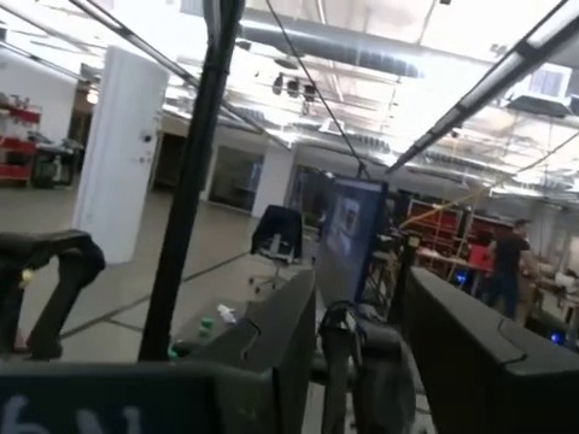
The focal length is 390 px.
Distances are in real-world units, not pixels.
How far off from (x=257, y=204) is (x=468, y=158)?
2942 mm

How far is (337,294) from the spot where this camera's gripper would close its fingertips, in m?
1.119

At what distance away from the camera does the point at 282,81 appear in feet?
16.786

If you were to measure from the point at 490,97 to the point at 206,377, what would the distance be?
297.7cm

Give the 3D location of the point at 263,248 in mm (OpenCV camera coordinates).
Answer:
(-332, 428, 5238)

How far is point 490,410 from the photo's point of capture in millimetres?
61

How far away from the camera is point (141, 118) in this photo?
4538 millimetres

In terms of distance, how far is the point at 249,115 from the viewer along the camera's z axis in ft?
17.495

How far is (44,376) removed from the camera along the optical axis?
0.119ft

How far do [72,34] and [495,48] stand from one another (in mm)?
4682

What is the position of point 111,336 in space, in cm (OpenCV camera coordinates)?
(-143.3, 97.5, 326.5)

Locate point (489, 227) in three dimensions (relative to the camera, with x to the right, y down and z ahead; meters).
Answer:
(2.711, 0.140, 5.037)

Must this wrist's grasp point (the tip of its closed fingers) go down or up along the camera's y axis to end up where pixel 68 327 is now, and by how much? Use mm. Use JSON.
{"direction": "down", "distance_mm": 875}

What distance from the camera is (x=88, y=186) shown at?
14.117 ft

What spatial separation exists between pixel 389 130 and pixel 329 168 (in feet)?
3.053

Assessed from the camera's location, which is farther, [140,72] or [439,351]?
[140,72]

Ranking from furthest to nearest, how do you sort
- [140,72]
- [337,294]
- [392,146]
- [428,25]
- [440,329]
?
[392,146], [140,72], [428,25], [337,294], [440,329]

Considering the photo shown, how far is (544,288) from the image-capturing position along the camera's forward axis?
15.873 ft

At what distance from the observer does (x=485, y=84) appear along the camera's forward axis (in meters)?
2.388

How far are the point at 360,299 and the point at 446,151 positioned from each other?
471.1 centimetres

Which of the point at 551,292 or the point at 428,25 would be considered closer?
the point at 428,25

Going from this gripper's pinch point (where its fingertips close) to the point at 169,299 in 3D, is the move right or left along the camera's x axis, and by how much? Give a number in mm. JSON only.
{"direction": "left", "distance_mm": 238}

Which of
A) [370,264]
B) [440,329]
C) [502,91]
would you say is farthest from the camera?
[502,91]

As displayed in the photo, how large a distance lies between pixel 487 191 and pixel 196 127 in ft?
17.155

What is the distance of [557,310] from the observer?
4.694 metres

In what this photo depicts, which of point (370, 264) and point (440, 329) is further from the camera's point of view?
point (370, 264)

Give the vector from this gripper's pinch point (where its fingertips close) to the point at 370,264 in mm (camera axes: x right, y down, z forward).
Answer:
(190, 103, 876)
